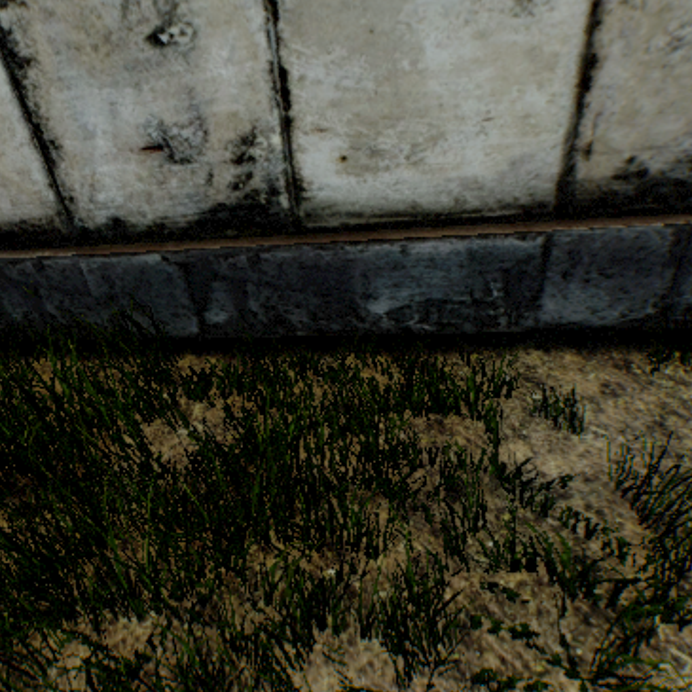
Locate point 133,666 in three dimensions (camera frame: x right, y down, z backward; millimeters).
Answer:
(-823, 1214, -2303)

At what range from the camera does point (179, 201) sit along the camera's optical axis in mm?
2956

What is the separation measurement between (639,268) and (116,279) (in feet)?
8.82

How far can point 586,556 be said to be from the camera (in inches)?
99.8

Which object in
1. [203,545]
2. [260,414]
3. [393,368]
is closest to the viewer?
[203,545]

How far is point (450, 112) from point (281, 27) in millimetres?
807

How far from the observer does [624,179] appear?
288 centimetres

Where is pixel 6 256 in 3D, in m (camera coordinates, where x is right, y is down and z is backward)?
(-1.94, -0.51, -3.17)

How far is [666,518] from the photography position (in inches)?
112

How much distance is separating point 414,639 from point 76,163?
256 cm

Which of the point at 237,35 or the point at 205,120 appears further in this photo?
the point at 205,120

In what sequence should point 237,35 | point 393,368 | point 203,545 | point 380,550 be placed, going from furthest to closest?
point 393,368
point 380,550
point 203,545
point 237,35

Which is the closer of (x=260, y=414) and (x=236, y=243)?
(x=236, y=243)

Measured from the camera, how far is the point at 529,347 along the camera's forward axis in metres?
3.62

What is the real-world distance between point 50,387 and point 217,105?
6.01ft

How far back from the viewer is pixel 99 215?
3011 millimetres

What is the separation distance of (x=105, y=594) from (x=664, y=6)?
10.3 ft

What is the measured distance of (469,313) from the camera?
339 cm

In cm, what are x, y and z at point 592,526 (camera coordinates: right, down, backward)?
(100, 74, -283)

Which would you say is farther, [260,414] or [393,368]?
[393,368]

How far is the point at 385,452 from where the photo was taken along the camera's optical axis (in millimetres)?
2916

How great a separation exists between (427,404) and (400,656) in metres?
1.20

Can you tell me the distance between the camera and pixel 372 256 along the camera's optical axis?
314 cm
